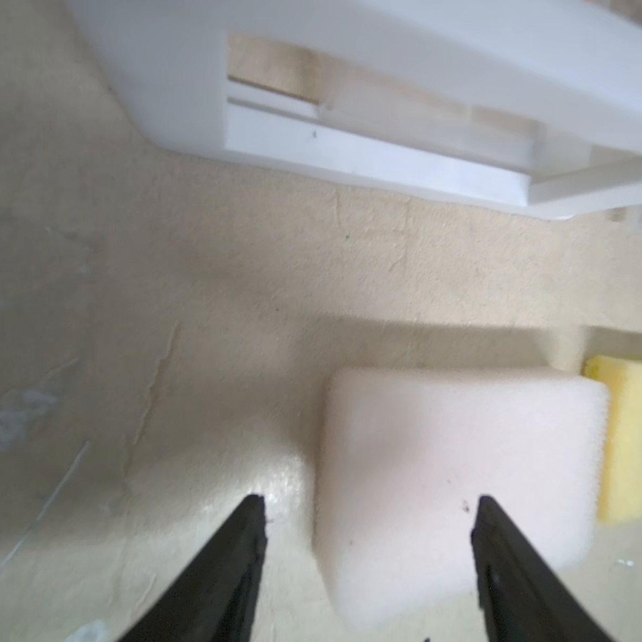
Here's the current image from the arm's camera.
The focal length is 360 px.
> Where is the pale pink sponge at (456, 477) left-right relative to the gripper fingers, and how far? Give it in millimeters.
26 mm right or so.
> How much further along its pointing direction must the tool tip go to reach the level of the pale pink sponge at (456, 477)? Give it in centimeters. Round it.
Approximately 2 cm.
